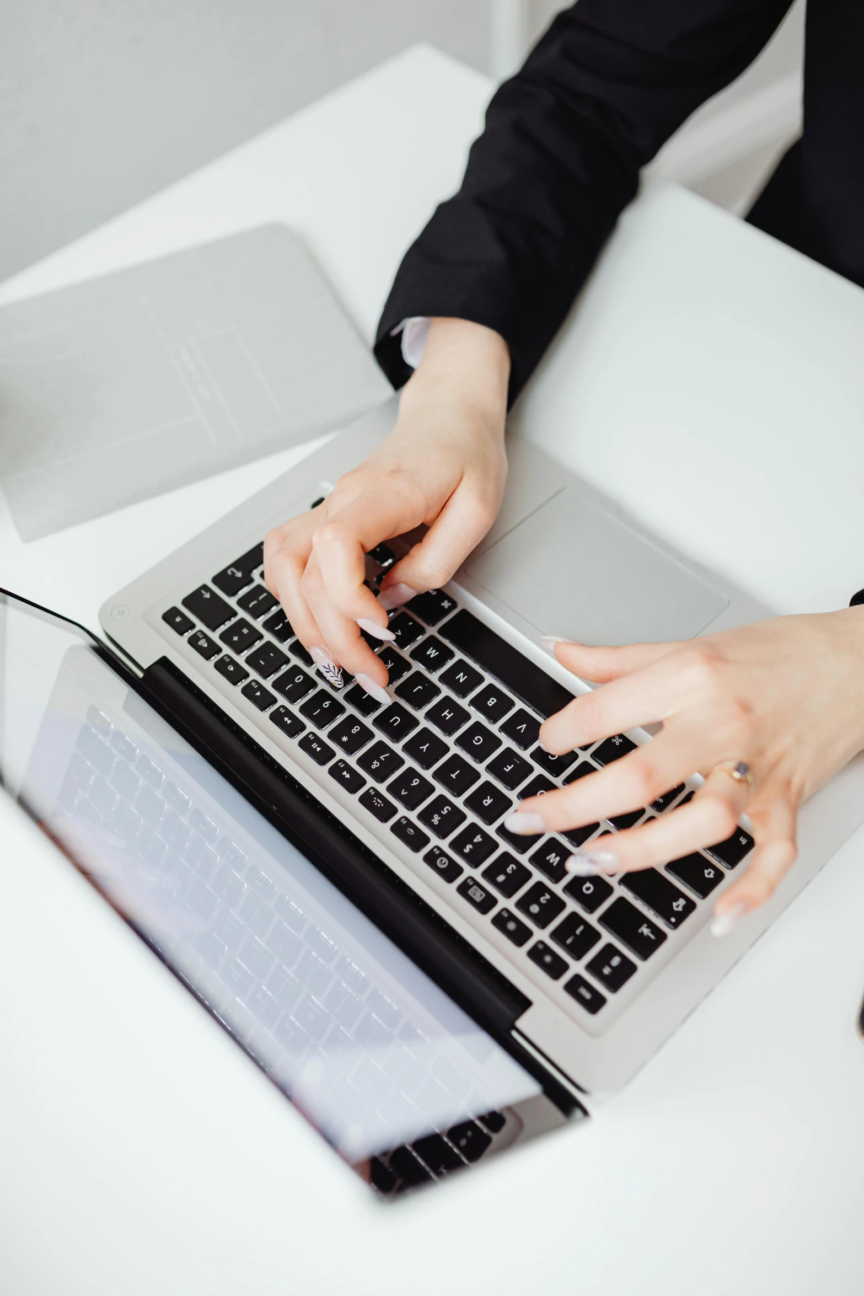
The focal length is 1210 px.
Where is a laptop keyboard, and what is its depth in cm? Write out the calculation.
Pixel: (462, 772)
Edges: (214, 576), (675, 938)
Apparent size = √((675 - 214)² + (938 - 576)²) = 586 px
Actual size ≈ 25.0 cm
Distance from the camera = focal length · actual size / apparent size = 1210 · 25.0 / 586 = 51.6 cm
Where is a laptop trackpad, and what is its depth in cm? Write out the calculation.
Pixel: (594, 577)
Edges: (490, 549), (718, 613)
Apparent size = √((718 - 490)² + (613 - 549)²) = 237 px
Actual size ≈ 11.1 cm
Distance from the camera = focal length · actual size / apparent size = 1210 · 11.1 / 237 = 56.7 cm
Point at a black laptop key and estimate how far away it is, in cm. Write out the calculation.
Pixel: (505, 664)
Edges: (447, 621), (561, 706)
Apparent size = √((561 - 447)² + (706 - 621)²) = 142 px
Actual size ≈ 6.4 cm
Distance from the camera = focal length · actual size / apparent size = 1210 · 6.4 / 142 = 54.5 cm
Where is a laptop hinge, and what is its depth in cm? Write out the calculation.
Pixel: (350, 867)
Edges: (148, 669), (572, 1089)
Apparent size = √((572 - 148)² + (1089 - 669)²) = 597 px
Actual size ≈ 24.6 cm
Distance from the camera = focal length · actual size / apparent size = 1210 · 24.6 / 597 = 49.9 cm
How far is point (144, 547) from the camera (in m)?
0.603
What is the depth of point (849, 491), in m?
0.601
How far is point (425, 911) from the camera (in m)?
0.488
